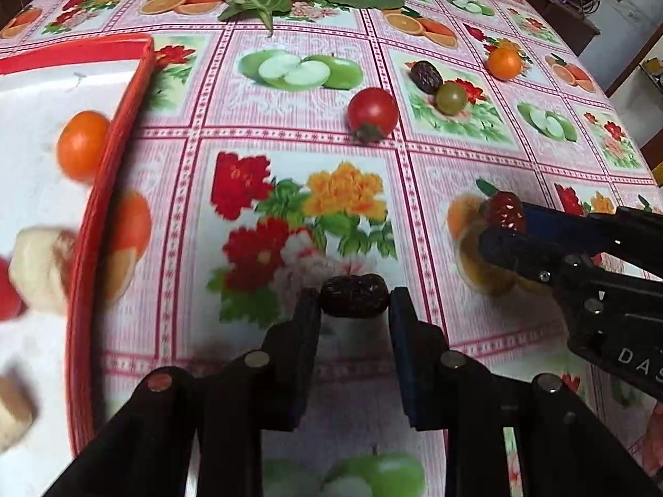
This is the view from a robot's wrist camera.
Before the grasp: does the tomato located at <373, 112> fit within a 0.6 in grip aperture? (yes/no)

no

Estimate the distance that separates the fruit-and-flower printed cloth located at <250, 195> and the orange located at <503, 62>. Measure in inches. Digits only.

10.4

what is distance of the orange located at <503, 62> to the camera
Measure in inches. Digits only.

10.5

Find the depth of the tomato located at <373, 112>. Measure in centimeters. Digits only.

16.8

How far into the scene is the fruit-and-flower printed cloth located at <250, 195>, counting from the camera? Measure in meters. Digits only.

0.152

